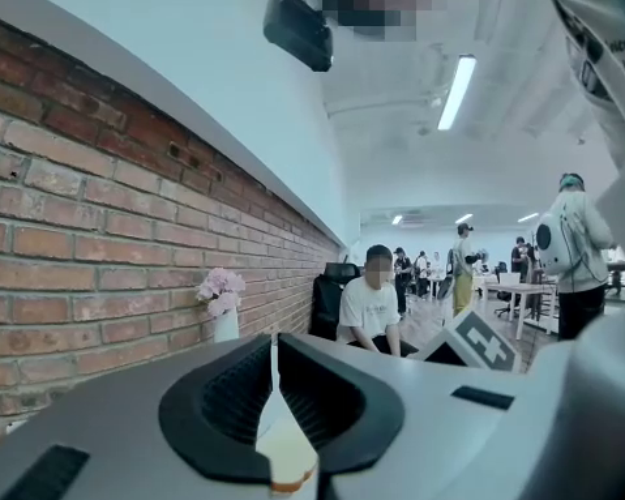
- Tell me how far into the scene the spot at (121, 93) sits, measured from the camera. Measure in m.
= 0.23
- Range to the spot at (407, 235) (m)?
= 5.89
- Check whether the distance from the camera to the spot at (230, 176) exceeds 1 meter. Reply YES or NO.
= NO
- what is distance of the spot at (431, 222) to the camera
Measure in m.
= 5.68
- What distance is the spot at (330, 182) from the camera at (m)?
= 1.84
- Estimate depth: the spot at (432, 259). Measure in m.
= 5.74
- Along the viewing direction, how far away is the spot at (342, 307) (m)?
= 1.33
